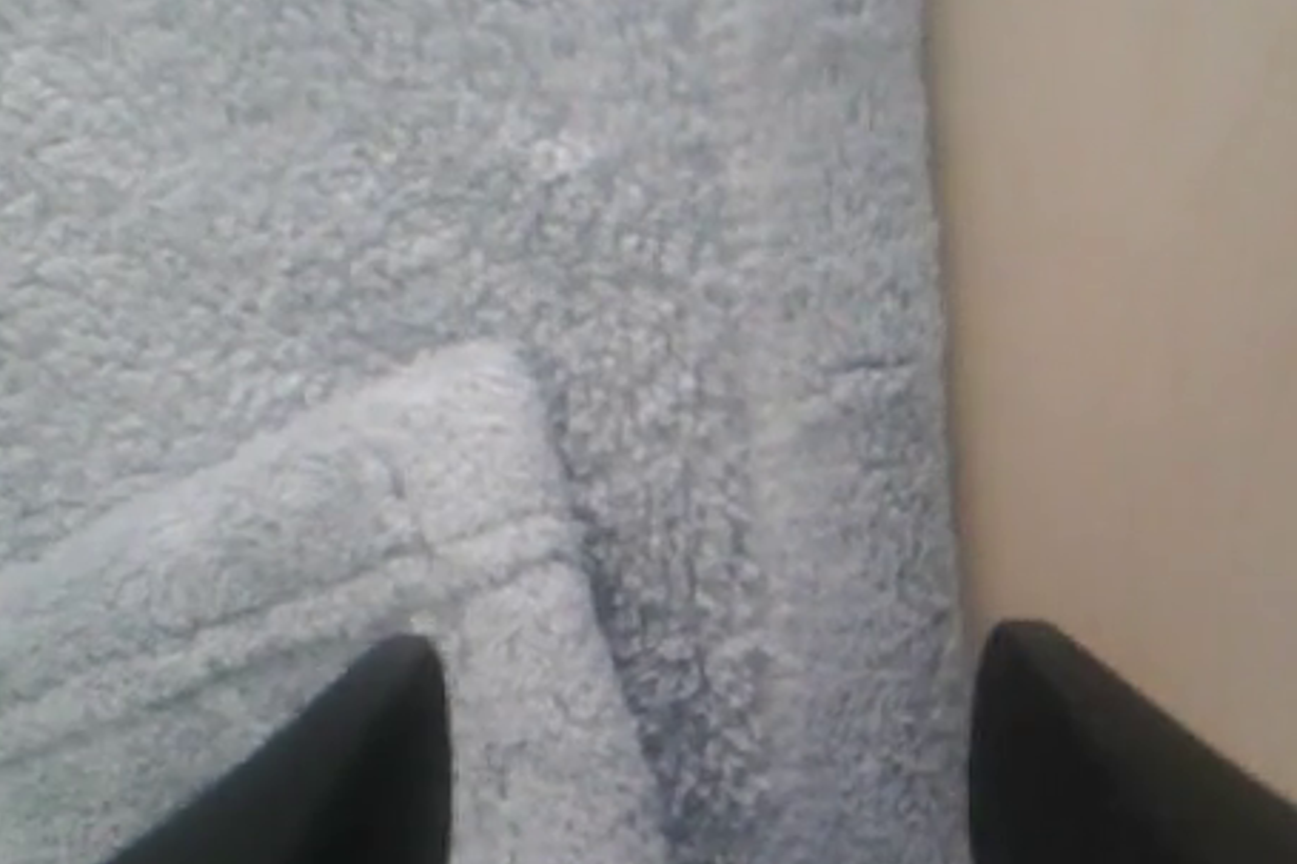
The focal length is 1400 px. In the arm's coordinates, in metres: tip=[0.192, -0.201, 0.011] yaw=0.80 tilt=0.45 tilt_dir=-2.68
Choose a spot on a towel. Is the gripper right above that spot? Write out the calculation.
Towel: at (4, 728)
Spot straight below the gripper: (812, 706)
Offset right in the image: about -0.096 m
Offset up in the image: about -0.015 m
Image right, in the arm's axes = (cos(yaw), sin(yaw)) = (cos(0.80), sin(0.80)) = (0.697, 0.717)
Image up, in the arm's axes = (-sin(yaw), cos(yaw)) = (-0.717, 0.697)
Move = offset right * image right + offset up * image up = -0.096 * (0.697, 0.717) + (-0.015) * (-0.717, 0.697) = (-0.056, -0.079) m
Target = tip + move = (0.192, -0.201) + (-0.056, -0.079) = (0.136, -0.280) m
Distance to move = sqrt((-0.056)^2 + (-0.079)^2) = 0.097 m
Lined up (within 0.02 m)? 0.097 >= 0.02, so no
